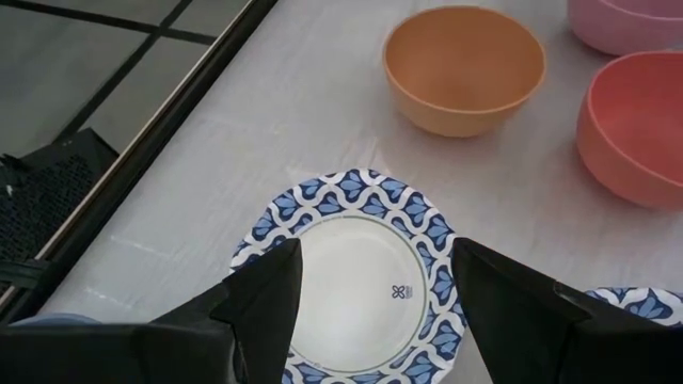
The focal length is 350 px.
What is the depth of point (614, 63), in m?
0.32
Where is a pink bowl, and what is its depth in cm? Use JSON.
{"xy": [630, 132], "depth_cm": 34.4}
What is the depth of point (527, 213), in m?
0.33
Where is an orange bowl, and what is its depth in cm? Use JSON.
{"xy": [463, 54], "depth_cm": 39.4}
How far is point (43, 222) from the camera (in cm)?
69.0
